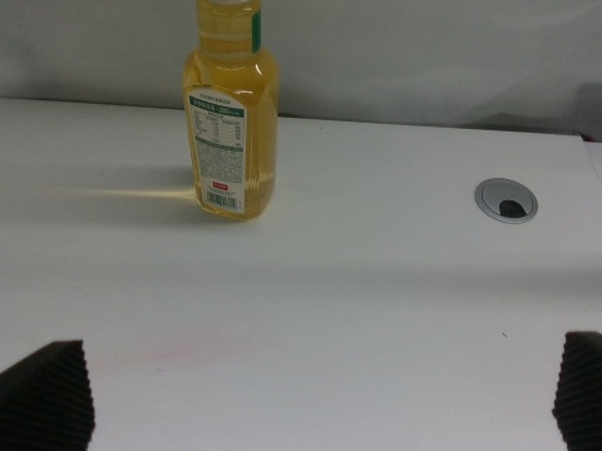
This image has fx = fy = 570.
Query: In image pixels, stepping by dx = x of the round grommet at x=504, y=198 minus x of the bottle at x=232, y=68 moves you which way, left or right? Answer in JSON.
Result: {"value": "right"}
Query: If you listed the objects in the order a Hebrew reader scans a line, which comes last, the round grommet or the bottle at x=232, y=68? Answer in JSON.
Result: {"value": "the bottle"}
